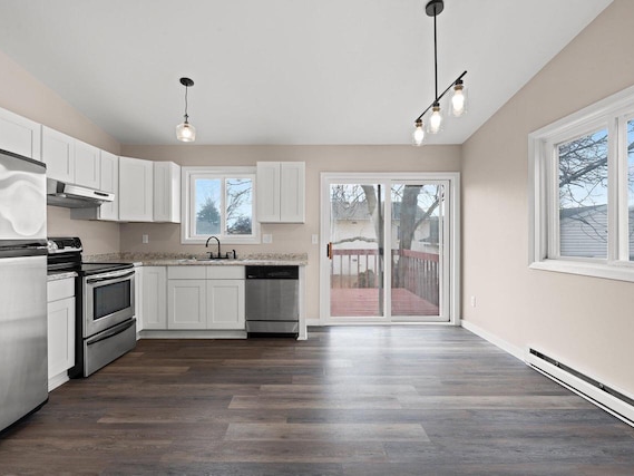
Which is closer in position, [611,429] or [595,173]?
[611,429]

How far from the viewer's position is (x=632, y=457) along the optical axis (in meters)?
1.82

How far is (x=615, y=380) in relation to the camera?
229 centimetres

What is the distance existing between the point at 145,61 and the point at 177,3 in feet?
2.49

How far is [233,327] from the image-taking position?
385 centimetres

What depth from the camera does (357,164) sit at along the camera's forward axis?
177 inches

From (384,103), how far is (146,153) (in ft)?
10.3

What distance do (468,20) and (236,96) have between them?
218 cm

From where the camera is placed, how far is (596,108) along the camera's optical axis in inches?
95.8

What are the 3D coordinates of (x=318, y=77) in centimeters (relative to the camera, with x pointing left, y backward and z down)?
(-1, -316, -152)

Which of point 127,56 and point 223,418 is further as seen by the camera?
point 127,56

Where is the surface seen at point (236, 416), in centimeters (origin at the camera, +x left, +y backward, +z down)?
(53, -218, 117)

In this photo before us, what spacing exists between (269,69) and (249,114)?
2.61 feet

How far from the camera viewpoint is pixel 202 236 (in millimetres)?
4483

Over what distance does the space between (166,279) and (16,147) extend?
73.9 inches

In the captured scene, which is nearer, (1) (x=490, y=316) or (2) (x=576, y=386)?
(2) (x=576, y=386)

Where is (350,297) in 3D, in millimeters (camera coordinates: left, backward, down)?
(-453, -4552, 808)

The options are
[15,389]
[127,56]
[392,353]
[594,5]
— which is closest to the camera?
[15,389]

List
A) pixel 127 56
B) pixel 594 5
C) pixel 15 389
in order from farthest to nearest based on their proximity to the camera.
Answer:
pixel 127 56 > pixel 594 5 > pixel 15 389

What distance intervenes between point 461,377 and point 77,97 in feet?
14.8

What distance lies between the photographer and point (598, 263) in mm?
2569

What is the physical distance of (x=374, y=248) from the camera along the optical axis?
4539 mm

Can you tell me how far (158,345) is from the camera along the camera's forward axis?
3.64m
